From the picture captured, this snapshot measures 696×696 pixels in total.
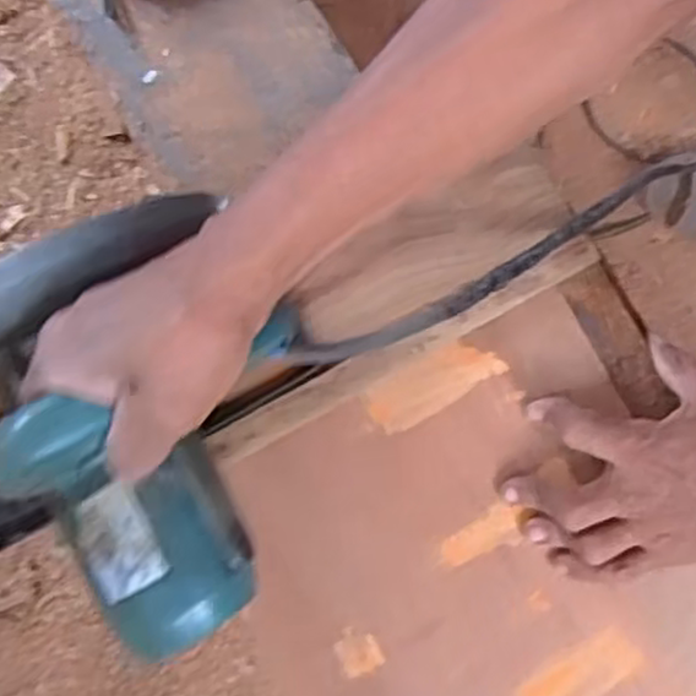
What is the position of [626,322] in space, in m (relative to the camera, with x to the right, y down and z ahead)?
(0.183, -0.020, 0.566)

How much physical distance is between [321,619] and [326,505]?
0.069 meters

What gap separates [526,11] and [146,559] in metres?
0.326

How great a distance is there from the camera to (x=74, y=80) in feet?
3.133

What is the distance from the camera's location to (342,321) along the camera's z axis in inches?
22.02

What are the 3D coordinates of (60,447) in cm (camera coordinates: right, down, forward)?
(-12.6, 4.0, 39.4)

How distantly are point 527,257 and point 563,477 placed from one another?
14.3cm

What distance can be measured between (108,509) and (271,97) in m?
0.326

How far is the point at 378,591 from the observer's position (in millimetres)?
581

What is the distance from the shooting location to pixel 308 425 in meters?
0.569

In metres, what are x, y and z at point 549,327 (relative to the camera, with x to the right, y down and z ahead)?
(0.134, -0.017, 0.572)

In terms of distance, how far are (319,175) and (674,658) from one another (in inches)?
15.72

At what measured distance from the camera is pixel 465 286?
0.567 metres

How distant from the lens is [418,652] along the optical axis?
0.580 metres

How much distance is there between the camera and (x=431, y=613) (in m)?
0.580

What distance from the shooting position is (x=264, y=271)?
37.2 centimetres

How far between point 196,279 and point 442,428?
258 mm

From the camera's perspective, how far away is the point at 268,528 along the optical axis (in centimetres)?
57.2
